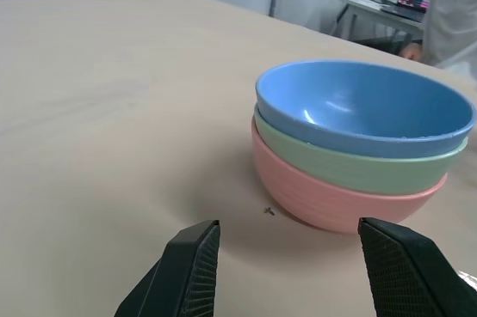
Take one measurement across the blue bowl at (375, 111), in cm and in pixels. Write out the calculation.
Physical size ≈ 12.1 cm
Edges: (257, 94), (473, 125)
Size in pixels = sqrt((473 - 257)^2 + (125 - 94)^2) = 218 px
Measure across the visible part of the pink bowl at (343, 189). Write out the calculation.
Physical size ≈ 10.0 cm
Edges: (255, 165), (416, 210)
Size in pixels = sqrt((416 - 255)^2 + (210 - 165)^2) = 167 px
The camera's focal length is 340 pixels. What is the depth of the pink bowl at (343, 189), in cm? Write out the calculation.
Depth = focal length * physical size / size in pixels = 340 * 10.0 / 167 = 20.4 cm
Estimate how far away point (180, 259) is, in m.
0.07
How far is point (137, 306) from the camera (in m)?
0.06
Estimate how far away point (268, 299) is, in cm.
17.6
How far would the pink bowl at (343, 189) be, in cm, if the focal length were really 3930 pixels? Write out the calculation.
Depth = focal length * physical size / size in pixels = 3930 * 10.0 / 167 = 235.3 cm
